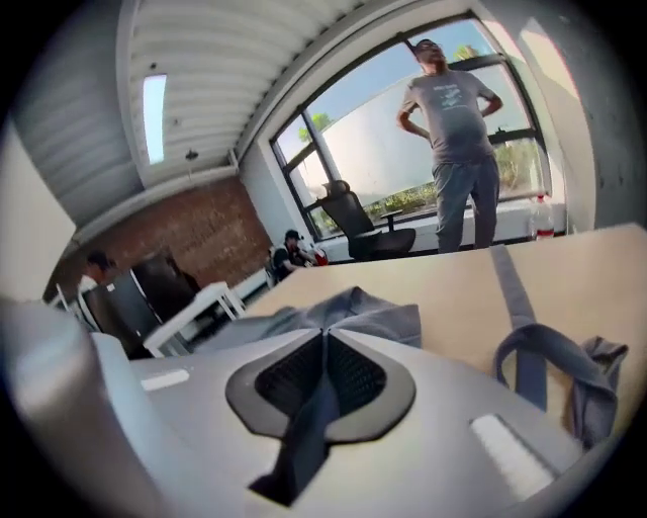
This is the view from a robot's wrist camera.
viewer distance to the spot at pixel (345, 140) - 173.7 cm
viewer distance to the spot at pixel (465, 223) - 114.8 cm
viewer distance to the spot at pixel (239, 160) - 257.5 cm
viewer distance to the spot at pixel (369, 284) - 30.6 cm
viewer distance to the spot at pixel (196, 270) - 227.9 cm
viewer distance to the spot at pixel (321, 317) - 23.6 cm
